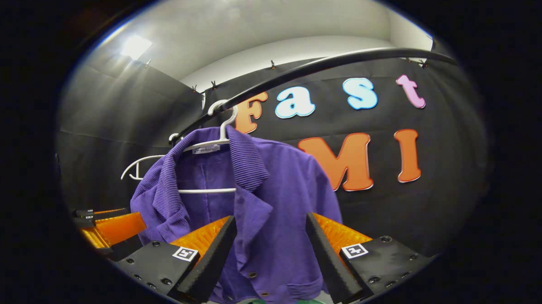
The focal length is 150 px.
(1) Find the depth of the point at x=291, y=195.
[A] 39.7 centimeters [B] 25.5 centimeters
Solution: B
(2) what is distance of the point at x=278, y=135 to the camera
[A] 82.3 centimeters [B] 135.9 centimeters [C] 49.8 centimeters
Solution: A
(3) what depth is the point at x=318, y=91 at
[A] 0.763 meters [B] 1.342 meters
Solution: A
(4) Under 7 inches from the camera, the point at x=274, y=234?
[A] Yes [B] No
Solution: B
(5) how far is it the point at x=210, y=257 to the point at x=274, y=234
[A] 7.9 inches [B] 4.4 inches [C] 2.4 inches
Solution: A
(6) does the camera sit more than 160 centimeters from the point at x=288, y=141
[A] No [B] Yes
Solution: A
